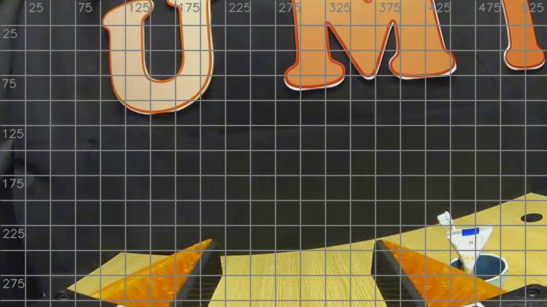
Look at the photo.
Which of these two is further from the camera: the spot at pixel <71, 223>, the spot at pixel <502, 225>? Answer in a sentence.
Depth comparison of the spot at pixel <71, 223> and the spot at pixel <502, 225>: the farther is the spot at pixel <71, 223>.
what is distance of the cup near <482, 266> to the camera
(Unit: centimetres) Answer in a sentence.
In this image, the depth of the cup near <482, 266> is roughly 28.1 cm.
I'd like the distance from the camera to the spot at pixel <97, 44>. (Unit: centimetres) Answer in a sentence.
The spot at pixel <97, 44> has a depth from the camera of 61.0 cm.
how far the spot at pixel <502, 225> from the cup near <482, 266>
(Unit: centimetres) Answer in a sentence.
The vector from the spot at pixel <502, 225> to the cup near <482, 266> has a length of 32.8 cm.
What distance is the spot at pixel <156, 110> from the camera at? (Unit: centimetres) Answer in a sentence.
From the viewpoint of this photo, the spot at pixel <156, 110> is 62.0 cm away.
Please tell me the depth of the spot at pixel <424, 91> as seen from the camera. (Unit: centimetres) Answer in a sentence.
In camera coordinates, the spot at pixel <424, 91> has a depth of 58.1 cm.
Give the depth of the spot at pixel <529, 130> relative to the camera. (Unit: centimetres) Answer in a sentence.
The depth at the spot at pixel <529, 130> is 57.0 cm.
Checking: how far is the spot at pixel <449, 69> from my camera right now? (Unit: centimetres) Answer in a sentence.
The depth of the spot at pixel <449, 69> is 56.0 cm.
